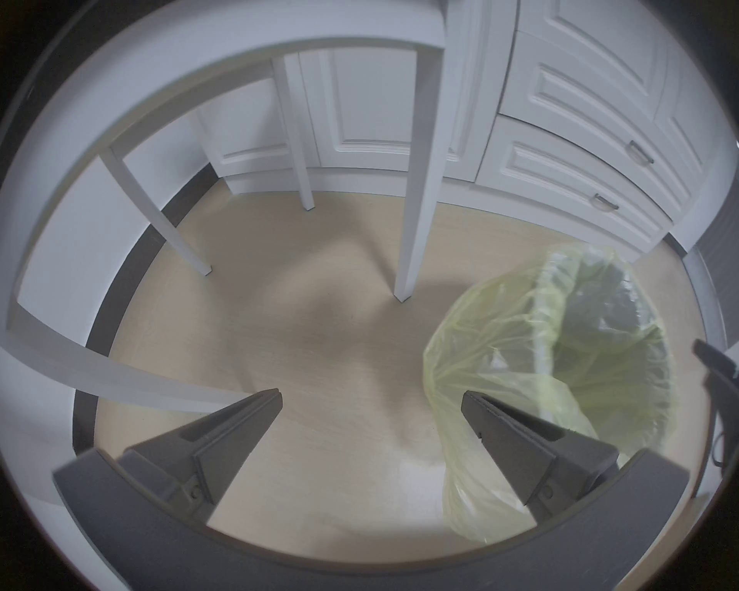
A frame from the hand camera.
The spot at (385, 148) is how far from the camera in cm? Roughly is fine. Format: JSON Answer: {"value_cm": 41}
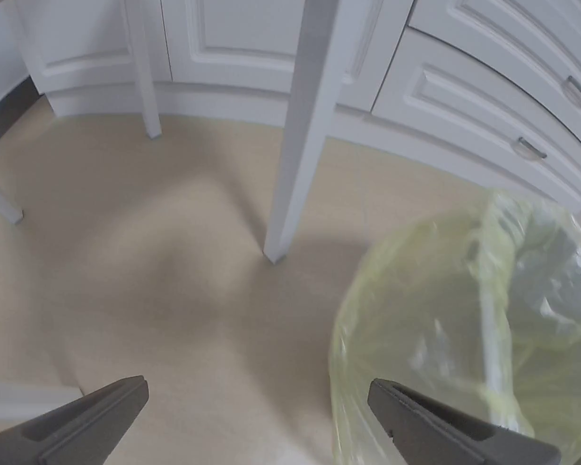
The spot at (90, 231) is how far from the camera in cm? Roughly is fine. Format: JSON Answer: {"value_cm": 32}
